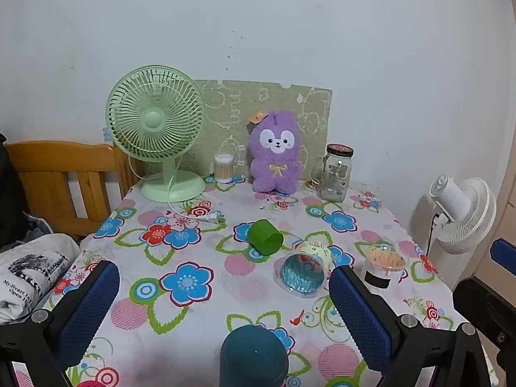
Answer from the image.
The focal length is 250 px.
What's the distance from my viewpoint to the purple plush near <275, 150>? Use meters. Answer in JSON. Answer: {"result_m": 0.629}
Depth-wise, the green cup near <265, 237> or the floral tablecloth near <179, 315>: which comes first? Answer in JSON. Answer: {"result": "floral tablecloth"}
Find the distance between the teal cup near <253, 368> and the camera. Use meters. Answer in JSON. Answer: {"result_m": 0.156}
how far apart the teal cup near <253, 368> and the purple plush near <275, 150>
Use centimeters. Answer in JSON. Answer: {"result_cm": 54.0}
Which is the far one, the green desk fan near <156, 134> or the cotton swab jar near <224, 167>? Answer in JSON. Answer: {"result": "cotton swab jar"}
